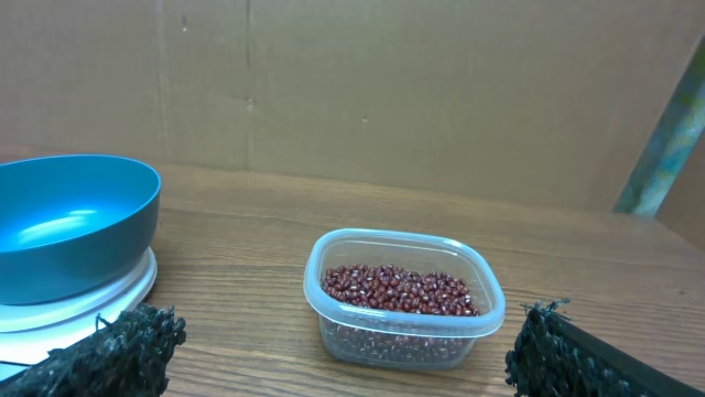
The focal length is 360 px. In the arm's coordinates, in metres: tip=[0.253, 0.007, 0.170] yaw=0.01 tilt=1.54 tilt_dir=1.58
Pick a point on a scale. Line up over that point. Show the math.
Scale: pixel (42, 326)
Where the gripper would land: below the picture
Offset right in the picture ≈ -0.213 m
Offset up in the picture ≈ 0.121 m
Picture right, in the arm's axes = (cos(yaw), sin(yaw)) = (cos(0.01), sin(0.01)) = (1.000, 0.010)
Picture up, in the arm's axes = (-sin(yaw), cos(yaw)) = (-0.010, 1.000)
Move = offset right · picture right + offset up · picture up = -0.213 · (1.000, 0.010) + 0.121 · (-0.010, 1.000) = (-0.214, 0.119) m
Target = tip + move = (0.253, 0.007) + (-0.214, 0.119) = (0.039, 0.126) m
Distance to move = √((-0.214)² + 0.119²) = 0.245 m
Already lined up (within 0.02 m)? 0.245 ≥ 0.02, so no
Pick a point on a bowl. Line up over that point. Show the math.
Bowl: pixel (79, 199)
Where the gripper would land: below the picture
Offset right in the picture ≈ -0.265 m
Offset up in the picture ≈ 0.252 m
Picture right, in the arm's axes = (cos(yaw), sin(yaw)) = (cos(0.01), sin(0.01)) = (1.000, 0.010)
Picture up, in the arm's axes = (-sin(yaw), cos(yaw)) = (-0.010, 1.000)
Move = offset right · picture right + offset up · picture up = -0.265 · (1.000, 0.010) + 0.252 · (-0.010, 1.000) = (-0.268, 0.249) m
Target = tip + move = (0.253, 0.007) + (-0.268, 0.249) = (-0.015, 0.256) m
Distance to move = √((-0.268)² + 0.249²) = 0.366 m
Already lined up (within 0.02 m)? 0.366 ≥ 0.02, so no
